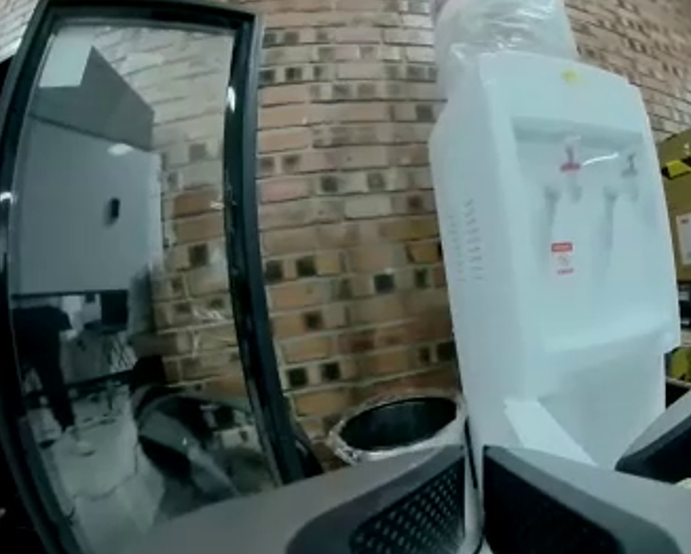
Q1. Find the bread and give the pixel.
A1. Not visible.

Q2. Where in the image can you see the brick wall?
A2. (326, 130)

